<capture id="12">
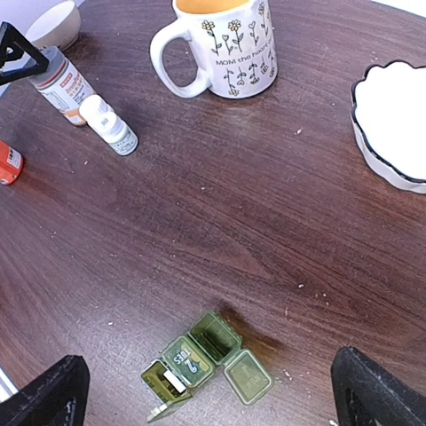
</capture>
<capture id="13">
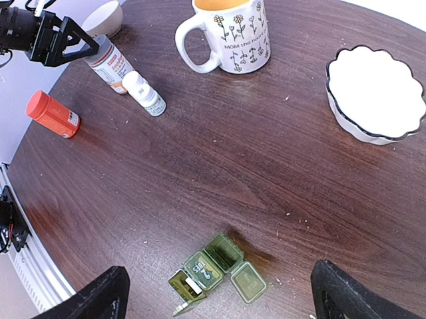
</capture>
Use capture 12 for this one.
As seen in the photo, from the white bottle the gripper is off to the right.
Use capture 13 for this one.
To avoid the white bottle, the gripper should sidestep right.
